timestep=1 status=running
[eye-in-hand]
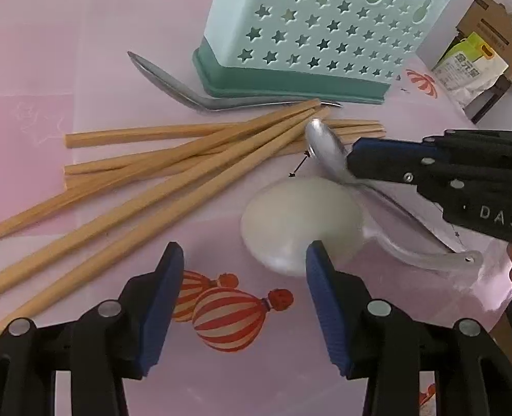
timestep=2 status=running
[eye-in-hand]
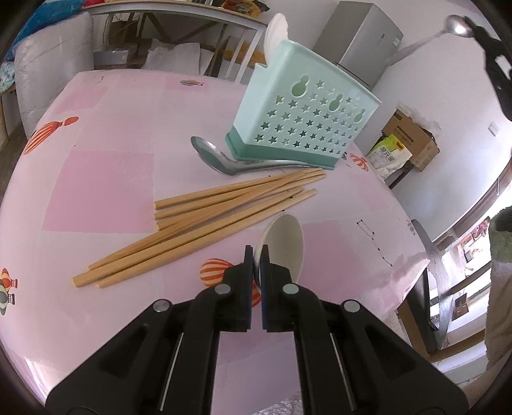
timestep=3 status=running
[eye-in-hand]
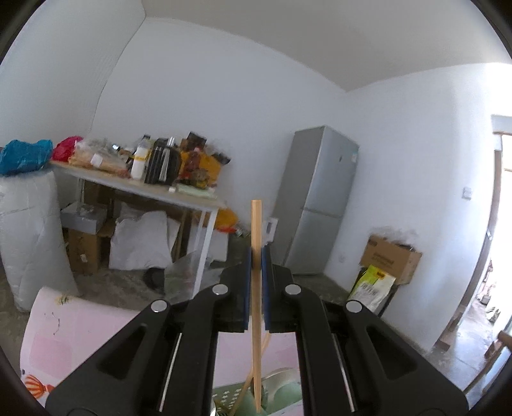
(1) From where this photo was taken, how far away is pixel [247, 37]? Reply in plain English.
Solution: About 198.3 cm from the camera.
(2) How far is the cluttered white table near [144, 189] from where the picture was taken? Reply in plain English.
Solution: The cluttered white table near [144, 189] sits about 83.5 cm away.
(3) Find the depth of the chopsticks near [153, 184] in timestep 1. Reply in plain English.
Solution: I'd estimate 15.3 cm.
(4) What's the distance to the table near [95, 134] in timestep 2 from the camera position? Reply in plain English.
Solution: Approximately 15.8 cm.
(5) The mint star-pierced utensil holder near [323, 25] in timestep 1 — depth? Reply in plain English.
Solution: Looks like 18.5 cm.
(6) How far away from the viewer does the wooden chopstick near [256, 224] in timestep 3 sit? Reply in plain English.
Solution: 13.7 cm.
